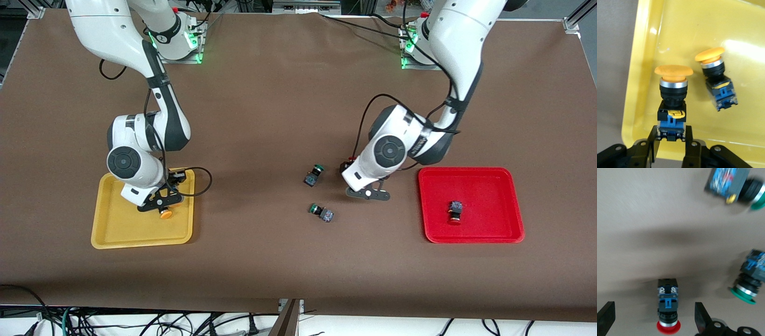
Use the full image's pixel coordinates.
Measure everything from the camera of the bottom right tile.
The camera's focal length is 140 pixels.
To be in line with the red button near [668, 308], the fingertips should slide 17 mm right.
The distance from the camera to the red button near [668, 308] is 194 mm.
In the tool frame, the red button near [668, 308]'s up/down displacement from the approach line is 19 mm down.
